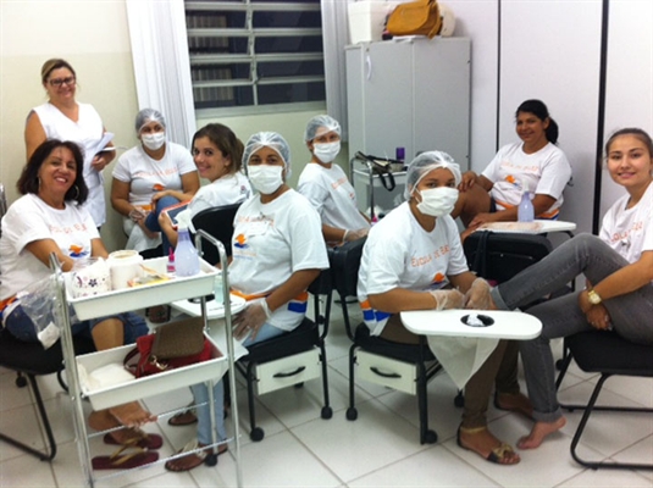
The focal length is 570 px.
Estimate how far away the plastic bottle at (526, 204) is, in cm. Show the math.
Edges: (526, 190), (526, 222)
Actual span ~ 18.1 cm
Span in the image = 222 - 190 = 32 px
Distance from the camera = focal length * actual span / span in the image = 570 * 18.1 / 32 = 322.4 cm
